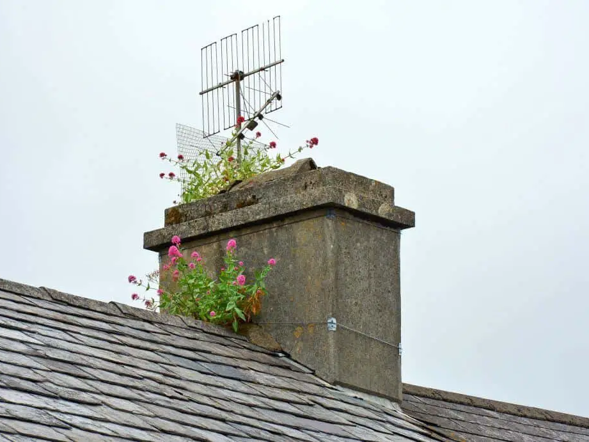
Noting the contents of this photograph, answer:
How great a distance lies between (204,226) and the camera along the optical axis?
42.8 feet

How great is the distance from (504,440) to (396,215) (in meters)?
1.50

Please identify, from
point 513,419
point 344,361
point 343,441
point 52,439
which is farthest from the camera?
point 513,419

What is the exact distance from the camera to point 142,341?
1041cm

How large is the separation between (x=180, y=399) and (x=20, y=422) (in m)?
2.07

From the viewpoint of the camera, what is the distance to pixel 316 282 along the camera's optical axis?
12055 millimetres

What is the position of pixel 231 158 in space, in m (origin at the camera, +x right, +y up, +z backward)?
(-0.39, 0.39, -14.16)

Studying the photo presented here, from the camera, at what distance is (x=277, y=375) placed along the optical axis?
11.2 meters

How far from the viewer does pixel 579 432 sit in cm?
1522

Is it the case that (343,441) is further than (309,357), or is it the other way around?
(309,357)

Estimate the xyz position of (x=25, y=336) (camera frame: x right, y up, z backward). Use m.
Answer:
(-1.07, -0.46, -9.01)

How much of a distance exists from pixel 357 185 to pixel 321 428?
2.91 metres

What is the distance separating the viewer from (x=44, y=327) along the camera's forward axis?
31.2ft

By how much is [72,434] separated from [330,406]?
3.83 meters

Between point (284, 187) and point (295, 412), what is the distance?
2.71 m

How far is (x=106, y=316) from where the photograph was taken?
35.4 feet

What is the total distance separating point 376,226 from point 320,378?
4.34 ft

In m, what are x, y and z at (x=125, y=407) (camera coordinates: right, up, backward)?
(-0.61, -0.67, -8.18)

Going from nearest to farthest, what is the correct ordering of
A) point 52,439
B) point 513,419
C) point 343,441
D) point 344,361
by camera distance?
point 52,439 < point 343,441 < point 344,361 < point 513,419

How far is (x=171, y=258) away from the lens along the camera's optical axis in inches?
524

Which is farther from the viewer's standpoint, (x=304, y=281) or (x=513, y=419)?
(x=513, y=419)

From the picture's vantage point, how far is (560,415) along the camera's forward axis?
50.7 ft

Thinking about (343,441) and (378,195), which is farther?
(378,195)
